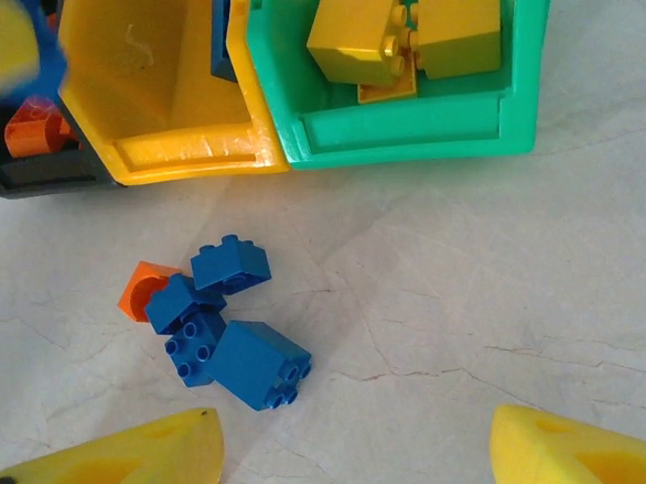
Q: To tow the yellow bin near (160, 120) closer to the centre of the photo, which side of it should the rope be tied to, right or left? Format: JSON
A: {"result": "right"}
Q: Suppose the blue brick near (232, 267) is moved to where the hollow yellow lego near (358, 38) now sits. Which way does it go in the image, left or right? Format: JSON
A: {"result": "right"}
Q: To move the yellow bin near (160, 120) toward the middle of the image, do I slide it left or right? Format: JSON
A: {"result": "right"}
